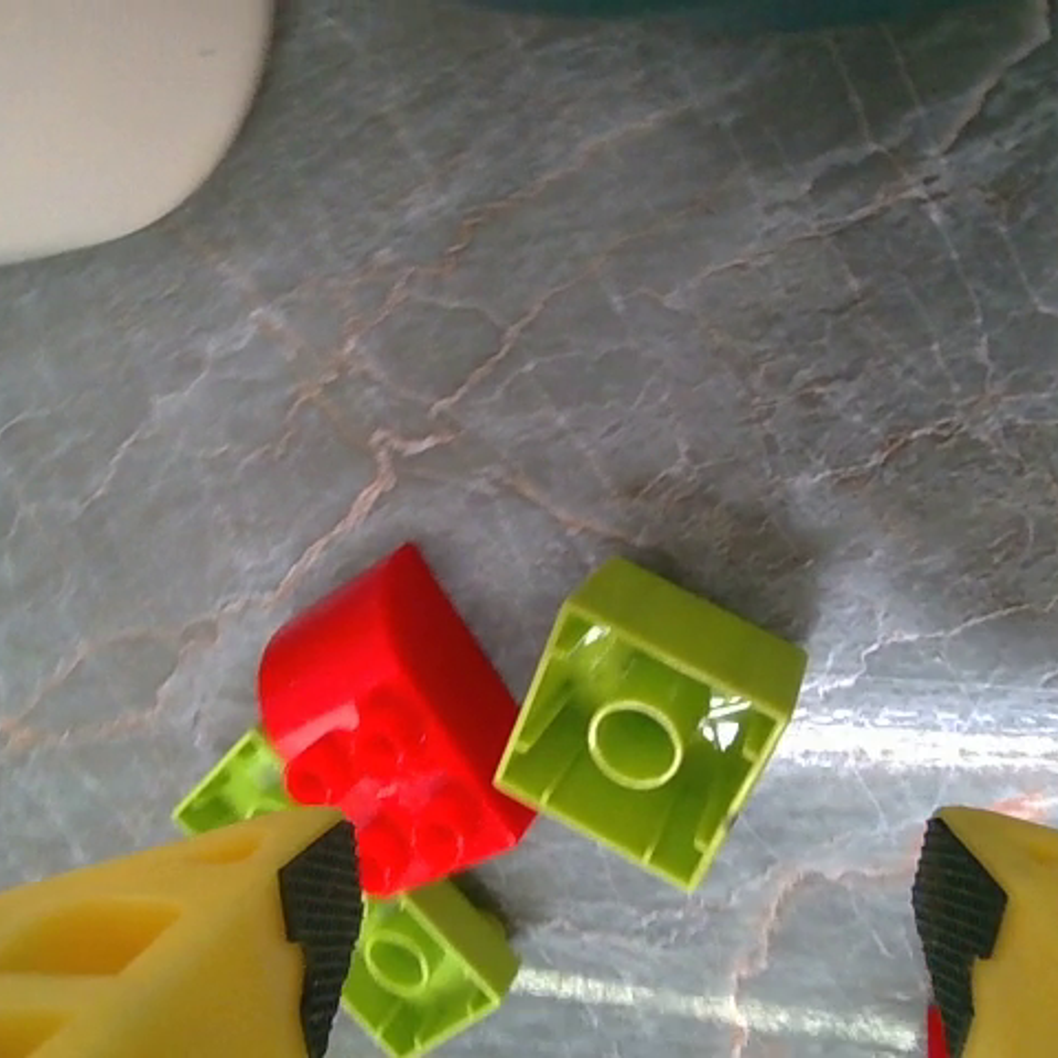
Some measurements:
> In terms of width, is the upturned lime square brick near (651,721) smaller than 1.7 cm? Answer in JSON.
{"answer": false}
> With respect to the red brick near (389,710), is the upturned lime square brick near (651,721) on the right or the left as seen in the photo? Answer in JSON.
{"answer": "right"}
